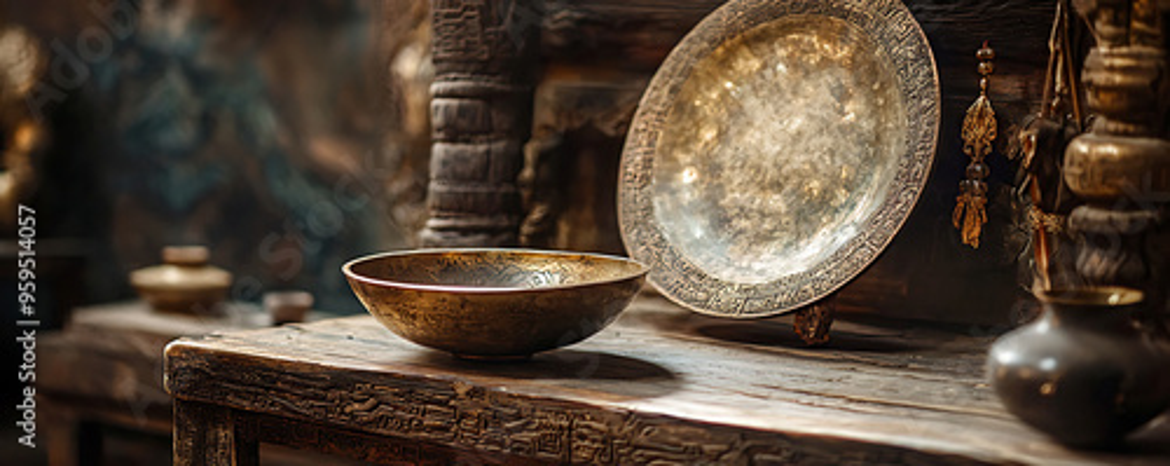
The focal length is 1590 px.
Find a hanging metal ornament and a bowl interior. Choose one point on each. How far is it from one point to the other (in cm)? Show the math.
Hanging metal ornament: pixel (976, 153), depth ≈ 106.6 cm
Bowl interior: pixel (492, 270), depth ≈ 113.6 cm
Gap across the image ≈ 33.8 cm
Depth gap = 113.6 − 106.6 = 7.0 cm
Distance = √(gap across the image² + depth gap²) = √(33.8² + 7.0²) = 34.5 cm
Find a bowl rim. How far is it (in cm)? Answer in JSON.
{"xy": [487, 289], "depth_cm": 97.6}
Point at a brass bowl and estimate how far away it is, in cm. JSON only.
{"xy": [494, 298], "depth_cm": 97.6}
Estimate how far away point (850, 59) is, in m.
1.109
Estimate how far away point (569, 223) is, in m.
1.354
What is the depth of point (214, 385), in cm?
108.5
